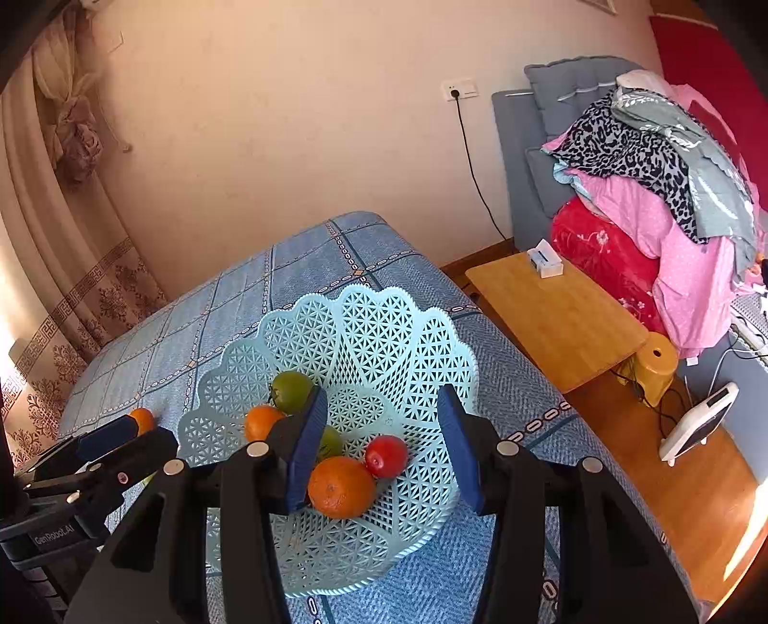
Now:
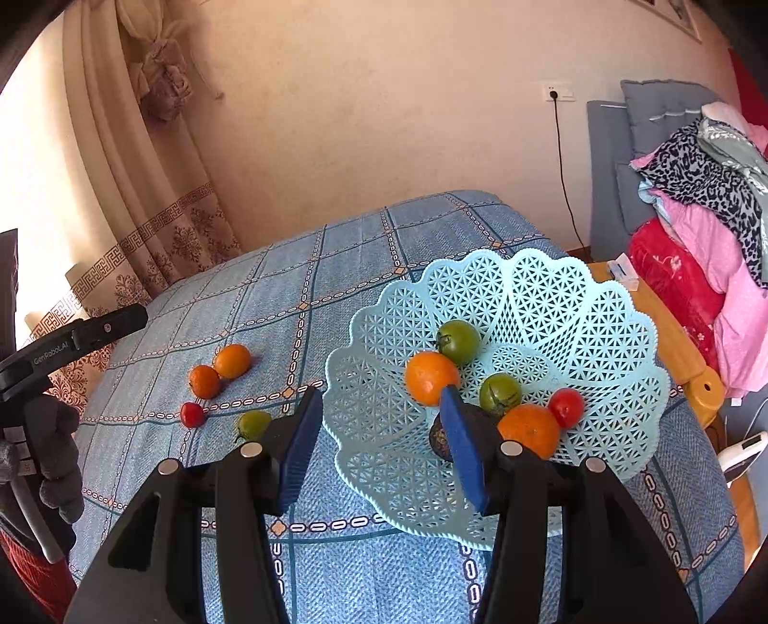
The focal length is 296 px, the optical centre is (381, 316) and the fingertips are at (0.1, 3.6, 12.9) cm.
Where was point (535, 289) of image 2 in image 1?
[366, 325]
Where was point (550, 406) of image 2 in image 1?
[365, 456]
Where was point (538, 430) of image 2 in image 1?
[339, 486]
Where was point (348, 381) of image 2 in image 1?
[198, 440]
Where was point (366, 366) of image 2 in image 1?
[214, 424]
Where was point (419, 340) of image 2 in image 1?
[263, 392]
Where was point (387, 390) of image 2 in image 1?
[236, 443]
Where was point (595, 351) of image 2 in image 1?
[428, 387]
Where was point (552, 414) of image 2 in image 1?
[364, 464]
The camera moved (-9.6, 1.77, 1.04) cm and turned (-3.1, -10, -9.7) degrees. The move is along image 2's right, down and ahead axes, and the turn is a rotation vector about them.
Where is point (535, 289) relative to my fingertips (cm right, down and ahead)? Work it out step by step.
Same point in image 1: (366, 325)
Lens distortion: too large to triangulate
Estimated depth ~ 21.4 cm
Right of the camera ~ 12.4 cm
Down from the camera ~ -2.2 cm
From the fingertips = (right, down, depth) - fingertips = (12.4, -2.2, 21.4) - (0.1, 3.6, 12.9) = (12.3, -5.8, 8.5) cm
Between the fingers? no
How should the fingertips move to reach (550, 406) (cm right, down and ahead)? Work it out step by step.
Same point in image 1: (365, 456)
Lens distortion: too large to triangulate
Estimated depth ~ 15.1 cm
Right of the camera ~ 10.2 cm
Down from the camera ~ 5.4 cm
From the fingertips = (right, down, depth) - fingertips = (10.2, 5.4, 15.1) - (0.1, 3.6, 12.9) = (10.1, 1.8, 2.2) cm
Between the fingers? no
